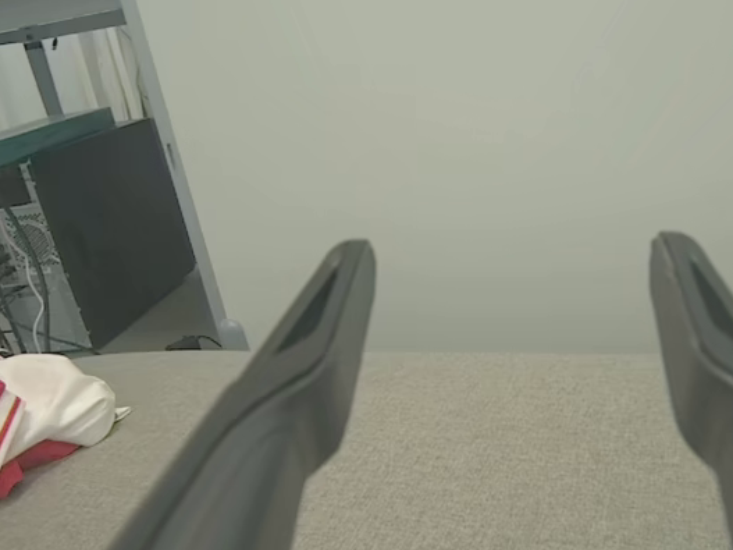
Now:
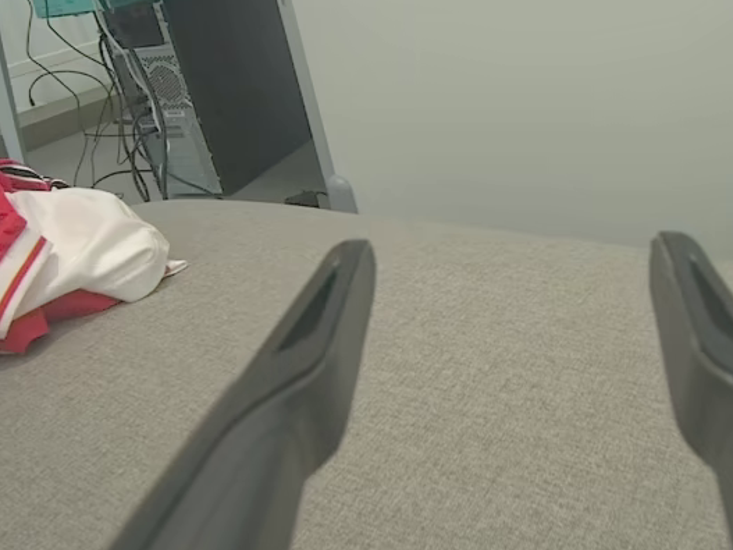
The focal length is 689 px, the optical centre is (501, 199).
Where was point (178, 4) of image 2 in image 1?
[45, 163]
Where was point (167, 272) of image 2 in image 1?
[116, 417]
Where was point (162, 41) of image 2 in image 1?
[28, 200]
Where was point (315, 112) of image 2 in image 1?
[206, 261]
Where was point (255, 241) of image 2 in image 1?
[186, 383]
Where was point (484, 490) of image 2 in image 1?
[413, 527]
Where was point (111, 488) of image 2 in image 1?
out of view
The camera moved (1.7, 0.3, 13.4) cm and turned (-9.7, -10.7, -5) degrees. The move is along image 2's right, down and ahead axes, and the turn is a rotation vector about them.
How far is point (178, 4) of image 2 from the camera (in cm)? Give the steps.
Same point in image 1: (45, 163)
Lens distortion: small
With the camera's turn undone = (45, 163) rotated by (9.7, 10.7, 5) degrees = (212, 21)
Shift in x = 212 - 178 = 34 px
Pixels from centre = 212 - 501 = -289 px
Depth = (focal length · move right - pixels from centre · move ahead) / shift = (689 · 1.7 - (-289) · 13.4) / 34 = (1171.3 - (-3872.6)) / 34 = 5043.9 / 34 = 148.3 cm
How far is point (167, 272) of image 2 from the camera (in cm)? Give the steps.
Same point in image 1: (116, 417)
Lens distortion: small
With the camera's turn undone = (116, 417) rotated by (9.7, 10.7, 5) degrees = (269, 257)
Shift in x = 269 - 167 = 102 px
Pixels from centre = 269 - 501 = -232 px
Depth = (focal length · move right - pixels from centre · move ahead) / shift = (689 · 1.7 - (-232) · 13.4) / 102 = (1171.3 - (-3108.8)) / 102 = 4280.1 / 102 = 42.0 cm
